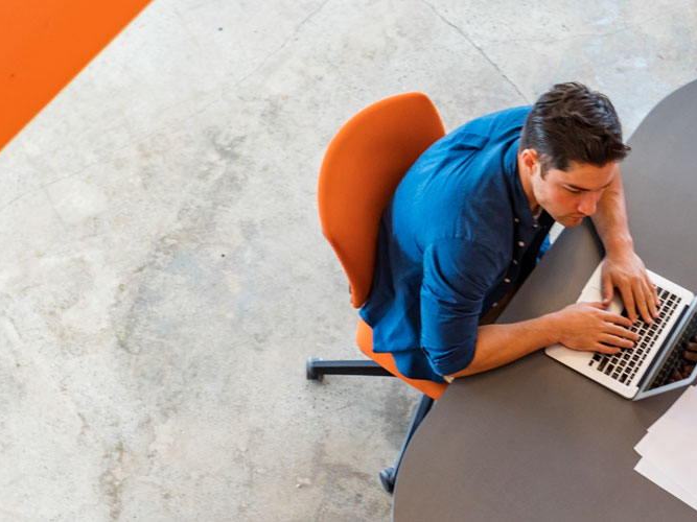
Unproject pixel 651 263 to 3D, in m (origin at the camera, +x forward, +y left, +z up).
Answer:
(2.11, -0.70, -0.01)

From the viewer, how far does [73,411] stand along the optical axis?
295cm

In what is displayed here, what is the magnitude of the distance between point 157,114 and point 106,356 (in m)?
0.98

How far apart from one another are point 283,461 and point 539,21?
6.71ft

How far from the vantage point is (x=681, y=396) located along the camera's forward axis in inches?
75.7

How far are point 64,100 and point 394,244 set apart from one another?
78.8 inches

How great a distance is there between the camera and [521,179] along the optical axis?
6.28 ft

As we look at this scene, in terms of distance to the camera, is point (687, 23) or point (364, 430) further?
point (687, 23)

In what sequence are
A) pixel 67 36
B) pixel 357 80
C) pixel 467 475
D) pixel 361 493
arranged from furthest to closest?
pixel 357 80, pixel 361 493, pixel 467 475, pixel 67 36

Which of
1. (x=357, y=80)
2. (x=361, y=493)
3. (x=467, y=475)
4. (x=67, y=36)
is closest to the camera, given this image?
(x=67, y=36)

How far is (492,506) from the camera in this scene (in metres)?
1.81

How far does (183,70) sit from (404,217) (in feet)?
6.30

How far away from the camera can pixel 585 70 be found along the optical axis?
11.8ft

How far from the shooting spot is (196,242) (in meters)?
3.27

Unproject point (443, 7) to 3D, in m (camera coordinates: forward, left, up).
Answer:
(3.78, -0.39, 1.02)

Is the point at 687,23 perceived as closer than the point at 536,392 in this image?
No

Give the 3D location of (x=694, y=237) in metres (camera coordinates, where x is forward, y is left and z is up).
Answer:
(2.15, -0.81, 0.06)

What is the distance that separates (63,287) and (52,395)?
39 cm

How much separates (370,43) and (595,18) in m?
0.92

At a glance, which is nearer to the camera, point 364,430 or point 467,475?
point 467,475

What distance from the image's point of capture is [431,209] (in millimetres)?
1901

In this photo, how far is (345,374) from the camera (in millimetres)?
2893

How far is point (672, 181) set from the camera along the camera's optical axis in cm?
224
